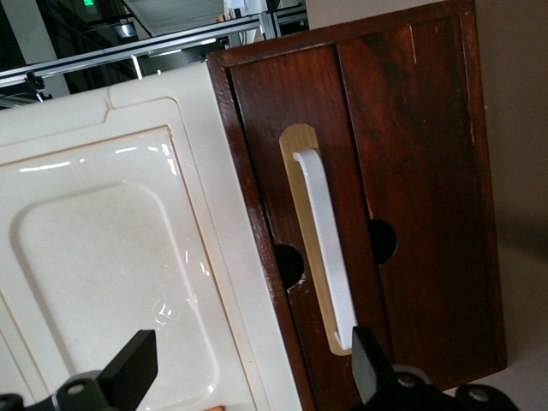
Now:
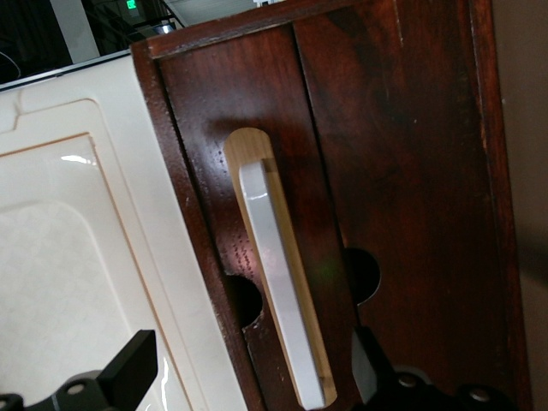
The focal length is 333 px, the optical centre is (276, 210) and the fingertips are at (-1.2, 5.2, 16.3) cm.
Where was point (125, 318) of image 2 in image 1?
[188, 283]
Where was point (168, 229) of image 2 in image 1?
[230, 207]
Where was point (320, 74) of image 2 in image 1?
[356, 83]
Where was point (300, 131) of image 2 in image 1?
[338, 127]
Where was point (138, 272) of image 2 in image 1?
[202, 244]
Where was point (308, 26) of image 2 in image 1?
[348, 46]
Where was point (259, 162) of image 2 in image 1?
[312, 149]
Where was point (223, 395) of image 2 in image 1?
[269, 348]
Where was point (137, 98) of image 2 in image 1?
[210, 98]
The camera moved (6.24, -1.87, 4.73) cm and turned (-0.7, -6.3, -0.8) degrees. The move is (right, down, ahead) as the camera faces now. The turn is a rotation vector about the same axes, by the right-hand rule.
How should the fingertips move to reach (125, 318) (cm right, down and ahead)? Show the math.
Same point in image 1: (188, 283)
Lens distortion: small
Without the rotation = (188, 283) rotated by (0.7, 6.3, 0.8) degrees = (225, 276)
Shift in x = 225 - 125 = 100 px
Pixels from centre = 225 - 276 = -51 px
Depth = (focal length * move right - pixels from centre * move ahead) / shift = (333 * 6.24 - (-51) * 4.73) / 100 = (2077.92 - (-241.23)) / 100 = 2319.15 / 100 = 23.2 cm
Right of the camera = (x - centre x) * depth / focal length = (125 - 276) * 23.2 / 333 = -10.5 cm
Down from the camera = (y - centre y) * depth / focal length = (318 - 210) * 23.2 / 333 = 7.5 cm
From the fingertips = (right, down, depth) - fingertips = (-10.5, 7.5, 23.2) - (-1.2, 5.2, 16.3) = (-9.3, 2.3, 6.9) cm
Would the fingertips close on that exact spot? no
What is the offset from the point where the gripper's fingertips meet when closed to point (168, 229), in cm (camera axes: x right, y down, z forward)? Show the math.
Same point in image 1: (230, 207)
Lens distortion: small
Without the rotation = (230, 207) rotated by (0.7, 6.3, 0.8) degrees = (267, 203)
Shift in x = 267 - 168 = 99 px
Pixels from centre = 267 - 276 = -9 px
Depth = (focal length * move right - pixels from centre * move ahead) / shift = (333 * 6.24 - (-9) * 4.73) / 99 = (2077.92 - (-42.57)) / 99 = 2120.49 / 99 = 21.4 cm
Right of the camera = (x - centre x) * depth / focal length = (168 - 276) * 21.4 / 333 = -6.9 cm
Down from the camera = (y - centre y) * depth / focal length = (229 - 210) * 21.4 / 333 = 1.2 cm
From the fingertips = (right, down, depth) - fingertips = (-6.9, 1.2, 21.4) - (-1.2, 5.2, 16.3) = (-5.7, -4.0, 5.1) cm
Would the fingertips close on that exact spot? no
